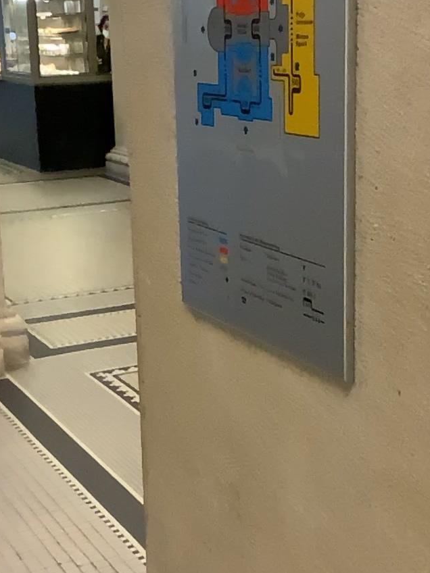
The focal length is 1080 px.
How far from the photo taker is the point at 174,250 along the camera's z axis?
1591 mm

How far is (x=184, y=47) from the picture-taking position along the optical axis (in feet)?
4.85

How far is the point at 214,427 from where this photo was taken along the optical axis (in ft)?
5.10

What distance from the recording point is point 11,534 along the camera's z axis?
3.45 metres

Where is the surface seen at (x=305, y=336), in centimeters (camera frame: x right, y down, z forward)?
(11, 6, 128)

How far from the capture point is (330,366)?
1.24m

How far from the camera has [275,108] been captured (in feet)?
4.13

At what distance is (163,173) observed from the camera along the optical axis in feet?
5.21

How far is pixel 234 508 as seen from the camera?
1534mm

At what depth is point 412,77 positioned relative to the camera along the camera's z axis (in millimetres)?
1051
